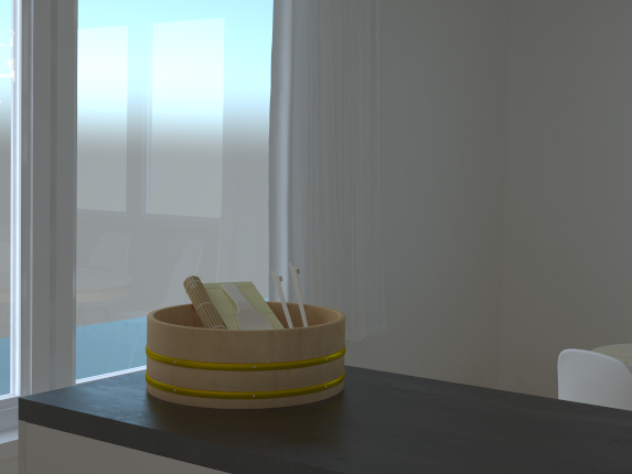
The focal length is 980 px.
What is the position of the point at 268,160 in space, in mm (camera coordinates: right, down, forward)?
(-183, -300, 3843)

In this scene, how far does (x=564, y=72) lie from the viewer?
530cm

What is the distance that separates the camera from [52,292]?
321cm

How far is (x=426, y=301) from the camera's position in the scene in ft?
16.1

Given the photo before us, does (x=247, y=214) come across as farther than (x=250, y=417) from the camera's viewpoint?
Yes

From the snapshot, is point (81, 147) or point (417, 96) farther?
point (417, 96)

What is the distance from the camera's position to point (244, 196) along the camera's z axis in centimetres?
392

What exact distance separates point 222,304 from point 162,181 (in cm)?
163

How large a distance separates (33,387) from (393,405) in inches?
68.4

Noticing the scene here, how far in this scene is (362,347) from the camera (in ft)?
14.7

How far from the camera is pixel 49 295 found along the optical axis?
3173mm

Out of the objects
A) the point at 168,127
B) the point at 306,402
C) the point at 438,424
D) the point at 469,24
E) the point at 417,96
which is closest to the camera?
the point at 438,424

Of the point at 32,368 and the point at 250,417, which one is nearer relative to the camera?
the point at 250,417

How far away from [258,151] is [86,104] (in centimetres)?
87

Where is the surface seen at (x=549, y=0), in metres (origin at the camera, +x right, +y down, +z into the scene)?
(1.30, -1.32, 5.33)

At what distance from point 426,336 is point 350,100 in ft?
4.57

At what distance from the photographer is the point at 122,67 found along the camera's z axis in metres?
3.39

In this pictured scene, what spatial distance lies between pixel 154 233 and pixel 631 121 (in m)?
2.79

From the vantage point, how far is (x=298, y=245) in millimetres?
3931

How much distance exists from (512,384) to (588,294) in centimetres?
72

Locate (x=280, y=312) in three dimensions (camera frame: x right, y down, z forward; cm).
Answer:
(-7, 16, 206)

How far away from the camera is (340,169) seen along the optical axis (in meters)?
4.08

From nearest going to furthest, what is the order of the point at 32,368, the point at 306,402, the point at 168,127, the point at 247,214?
the point at 306,402 < the point at 32,368 < the point at 168,127 < the point at 247,214
